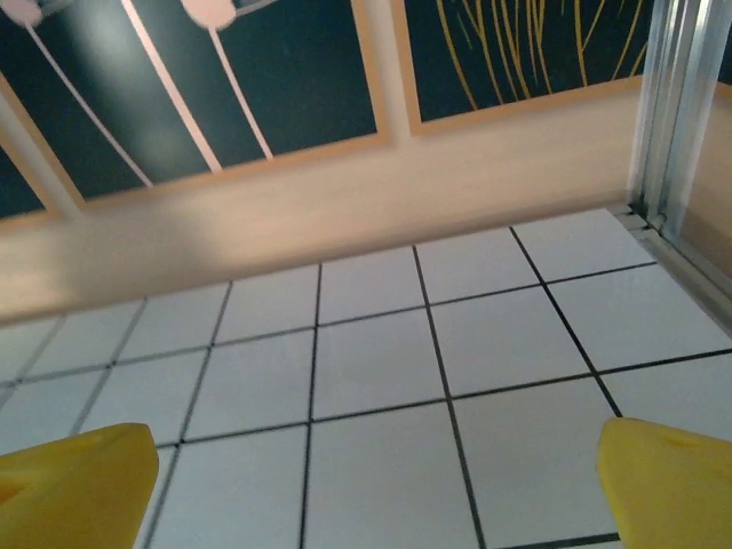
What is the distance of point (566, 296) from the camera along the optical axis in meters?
0.368

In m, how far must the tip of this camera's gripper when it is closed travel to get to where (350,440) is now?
0.225

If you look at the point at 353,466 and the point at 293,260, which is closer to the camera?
the point at 353,466

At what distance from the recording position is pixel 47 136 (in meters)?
0.422

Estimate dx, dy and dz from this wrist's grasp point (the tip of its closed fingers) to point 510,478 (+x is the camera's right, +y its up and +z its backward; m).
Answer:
(0.083, -0.082, -0.169)

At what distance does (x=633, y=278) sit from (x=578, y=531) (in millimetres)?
217

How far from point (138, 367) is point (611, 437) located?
1.363 ft

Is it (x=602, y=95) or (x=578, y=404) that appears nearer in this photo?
(x=578, y=404)

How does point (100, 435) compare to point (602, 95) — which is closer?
point (100, 435)

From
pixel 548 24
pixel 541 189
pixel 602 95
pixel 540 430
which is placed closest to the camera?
pixel 540 430

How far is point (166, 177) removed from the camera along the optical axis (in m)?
0.452

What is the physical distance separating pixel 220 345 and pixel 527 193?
0.349 meters

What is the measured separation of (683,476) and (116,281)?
1.853ft

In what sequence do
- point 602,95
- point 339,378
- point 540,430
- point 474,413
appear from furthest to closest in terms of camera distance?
point 602,95 → point 339,378 → point 474,413 → point 540,430

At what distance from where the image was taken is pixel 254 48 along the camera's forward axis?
388 millimetres

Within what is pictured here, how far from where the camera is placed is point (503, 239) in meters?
0.448

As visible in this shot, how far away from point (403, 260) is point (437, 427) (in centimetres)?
19.6

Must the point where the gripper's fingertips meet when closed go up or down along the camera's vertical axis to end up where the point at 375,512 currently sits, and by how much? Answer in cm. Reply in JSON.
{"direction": "down", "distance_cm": 10.2}

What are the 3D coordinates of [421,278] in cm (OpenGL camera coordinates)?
(5.3, 0.1, -42.7)

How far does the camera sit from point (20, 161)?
1.429 ft

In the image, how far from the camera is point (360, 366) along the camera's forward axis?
355 millimetres

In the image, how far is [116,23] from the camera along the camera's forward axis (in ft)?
1.219

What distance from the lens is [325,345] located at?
382 millimetres

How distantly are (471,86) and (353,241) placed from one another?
0.197 meters

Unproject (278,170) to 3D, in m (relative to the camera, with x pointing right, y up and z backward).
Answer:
(-0.087, 0.109, -0.453)

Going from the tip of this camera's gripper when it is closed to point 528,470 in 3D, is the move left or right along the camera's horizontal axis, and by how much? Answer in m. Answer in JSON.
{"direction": "right", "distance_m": 0.094}

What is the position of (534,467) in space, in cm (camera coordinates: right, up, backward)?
(9.9, -11.1, -26.4)
